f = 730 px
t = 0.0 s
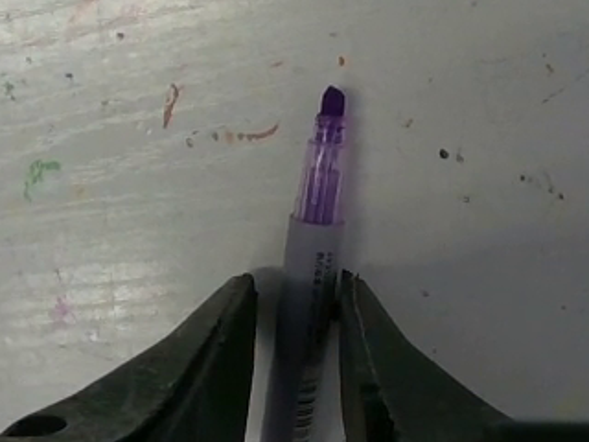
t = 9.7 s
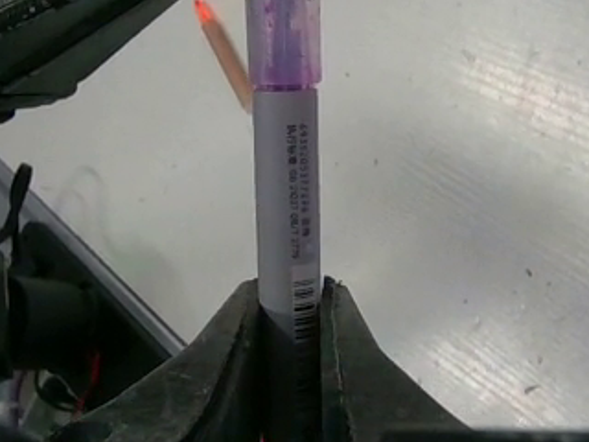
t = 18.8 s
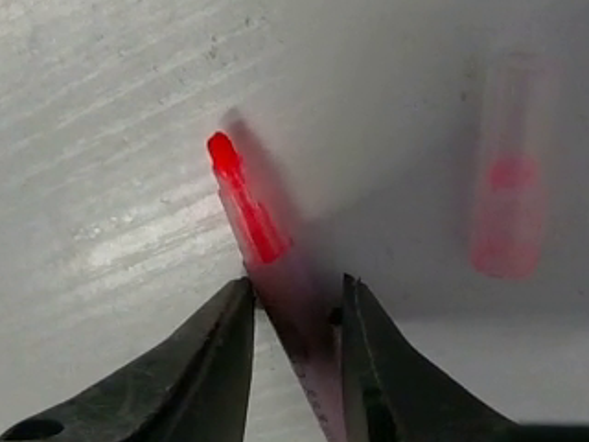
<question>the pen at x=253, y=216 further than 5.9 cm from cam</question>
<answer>Yes.</answer>
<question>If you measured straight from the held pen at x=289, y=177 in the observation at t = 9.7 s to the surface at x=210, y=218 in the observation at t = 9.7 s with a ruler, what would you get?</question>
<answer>Around 36.5 cm.</answer>
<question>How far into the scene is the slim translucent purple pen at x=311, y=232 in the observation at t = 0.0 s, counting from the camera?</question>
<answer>Around 14.2 cm.</answer>
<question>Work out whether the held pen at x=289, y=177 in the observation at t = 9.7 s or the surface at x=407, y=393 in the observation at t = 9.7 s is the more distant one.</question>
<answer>The held pen at x=289, y=177 in the observation at t = 9.7 s.</answer>
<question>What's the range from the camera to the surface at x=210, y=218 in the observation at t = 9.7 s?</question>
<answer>Around 48.1 cm.</answer>
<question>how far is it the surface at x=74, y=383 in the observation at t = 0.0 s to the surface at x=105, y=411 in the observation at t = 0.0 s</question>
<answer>Around 8.5 cm.</answer>
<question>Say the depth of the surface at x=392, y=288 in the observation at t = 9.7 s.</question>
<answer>Around 39.5 cm.</answer>
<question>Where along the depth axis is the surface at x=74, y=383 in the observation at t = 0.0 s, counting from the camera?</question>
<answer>Around 16.2 cm.</answer>
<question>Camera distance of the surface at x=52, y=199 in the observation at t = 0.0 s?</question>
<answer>Around 15.3 cm.</answer>
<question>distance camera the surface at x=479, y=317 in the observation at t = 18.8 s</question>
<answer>Around 14.7 cm.</answer>
